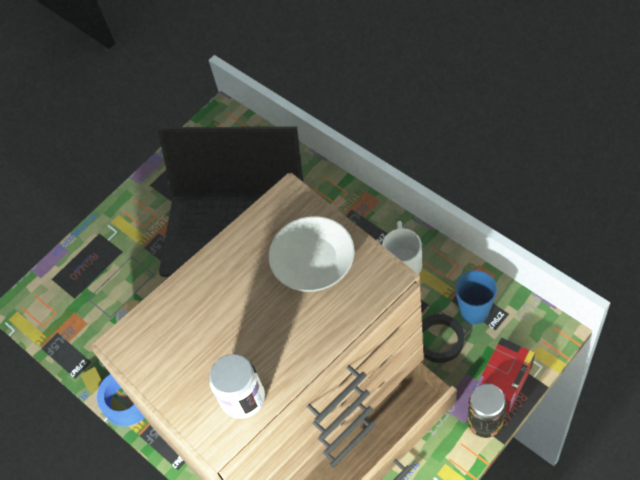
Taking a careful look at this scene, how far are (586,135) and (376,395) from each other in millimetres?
1842

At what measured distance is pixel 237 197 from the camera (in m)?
2.25

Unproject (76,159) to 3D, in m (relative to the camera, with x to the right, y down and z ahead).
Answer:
(-0.895, -0.296, 3.540)

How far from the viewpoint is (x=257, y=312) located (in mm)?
1639

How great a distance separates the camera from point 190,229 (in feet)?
7.27

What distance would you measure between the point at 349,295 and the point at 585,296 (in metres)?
0.56

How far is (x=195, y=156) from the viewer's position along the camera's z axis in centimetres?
218.2

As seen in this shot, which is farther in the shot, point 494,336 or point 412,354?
point 494,336

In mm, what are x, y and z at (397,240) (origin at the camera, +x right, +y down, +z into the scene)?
(169, 1, 2106)

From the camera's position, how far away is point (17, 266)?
3333 millimetres

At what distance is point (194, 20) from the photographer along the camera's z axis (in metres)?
3.82

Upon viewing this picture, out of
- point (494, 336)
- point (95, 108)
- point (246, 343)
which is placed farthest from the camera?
point (95, 108)

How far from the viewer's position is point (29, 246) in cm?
337.0

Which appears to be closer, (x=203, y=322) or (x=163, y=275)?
(x=203, y=322)

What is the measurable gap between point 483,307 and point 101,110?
7.063 ft

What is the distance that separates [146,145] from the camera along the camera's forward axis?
3536mm

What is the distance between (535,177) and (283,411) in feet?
6.43
